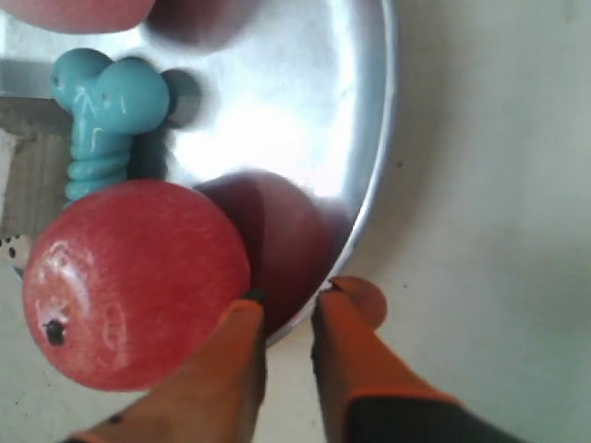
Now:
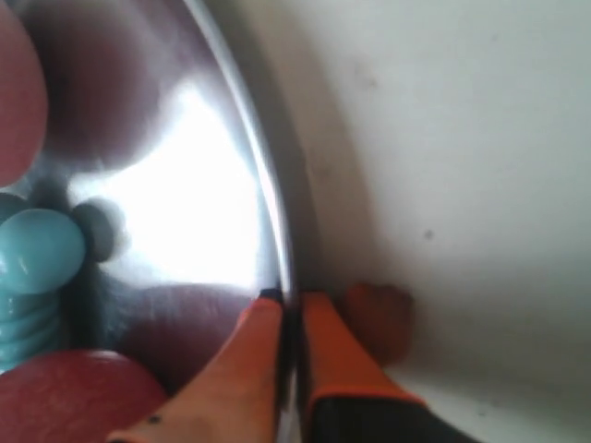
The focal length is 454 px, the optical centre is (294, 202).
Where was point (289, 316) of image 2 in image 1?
on the gripper
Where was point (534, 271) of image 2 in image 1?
[450, 198]
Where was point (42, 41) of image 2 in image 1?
out of view
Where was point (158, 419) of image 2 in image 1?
on the gripper
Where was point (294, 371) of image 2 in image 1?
on the gripper
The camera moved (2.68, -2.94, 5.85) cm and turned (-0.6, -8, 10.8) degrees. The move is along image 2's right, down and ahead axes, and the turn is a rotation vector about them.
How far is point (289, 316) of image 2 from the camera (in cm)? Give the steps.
In image 1: it moves with the camera, so can't triangulate
Estimated depth ~ 10.8 cm
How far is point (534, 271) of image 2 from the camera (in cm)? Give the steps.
In image 1: (450, 198)
Lens distortion: small
Without the rotation = (450, 198) rotated by (0.6, 8, -10.8) degrees = (520, 156)
Shift in y = 156 - 271 = -115 px
Pixels from centre = 156 - 202 = -46 px
Depth = (focal length * move down - pixels from centre * move ahead) / shift = (454 * (-2.94) - (-46) * 5.85) / (-115) = (-1334.76 - (-269.1)) / (-115) = -1065.66 / (-115) = 9.3 cm
